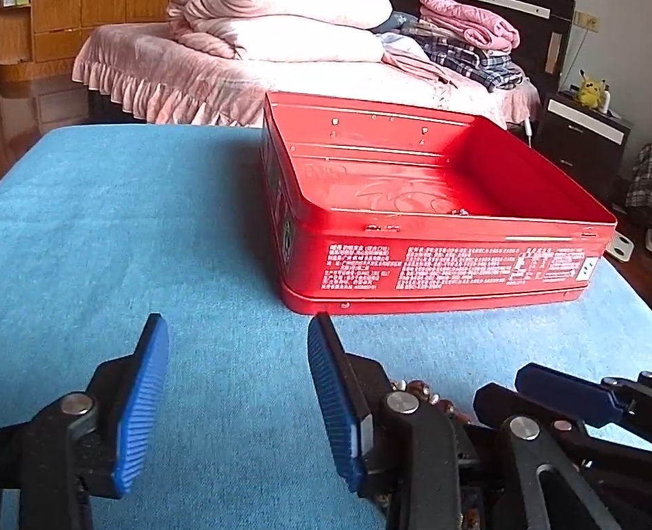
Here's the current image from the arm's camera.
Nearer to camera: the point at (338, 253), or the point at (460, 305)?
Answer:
the point at (338, 253)
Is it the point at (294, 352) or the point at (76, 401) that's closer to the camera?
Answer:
the point at (76, 401)
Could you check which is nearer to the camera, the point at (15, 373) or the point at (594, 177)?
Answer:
the point at (15, 373)
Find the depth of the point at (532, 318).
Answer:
about 10.5 in
